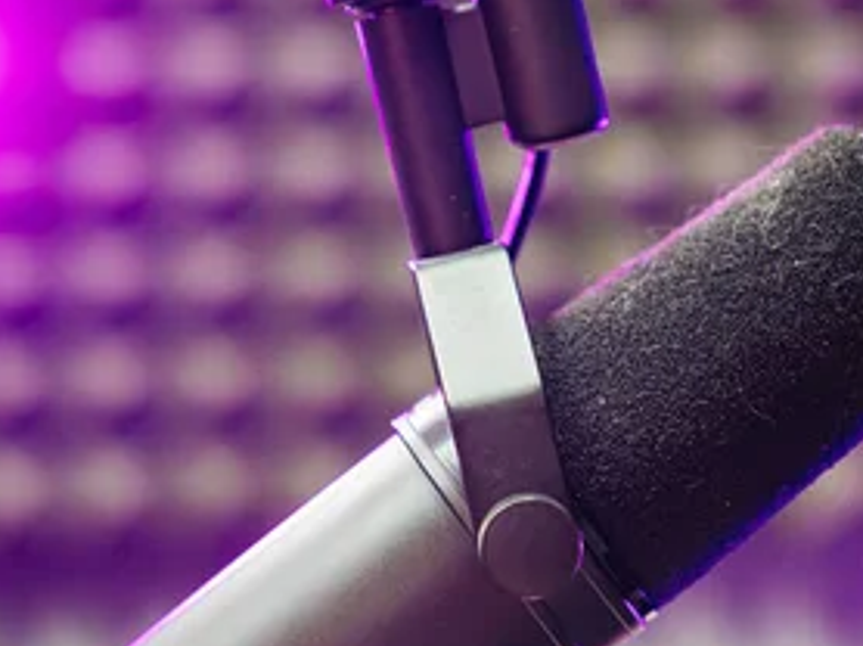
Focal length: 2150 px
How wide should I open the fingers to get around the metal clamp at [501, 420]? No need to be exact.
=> 17 millimetres
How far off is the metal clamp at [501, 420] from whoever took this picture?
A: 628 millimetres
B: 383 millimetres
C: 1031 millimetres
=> B
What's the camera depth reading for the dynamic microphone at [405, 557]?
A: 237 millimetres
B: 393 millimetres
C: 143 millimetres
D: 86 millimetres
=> B
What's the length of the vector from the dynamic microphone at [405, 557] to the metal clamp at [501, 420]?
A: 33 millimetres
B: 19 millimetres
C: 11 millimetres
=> A
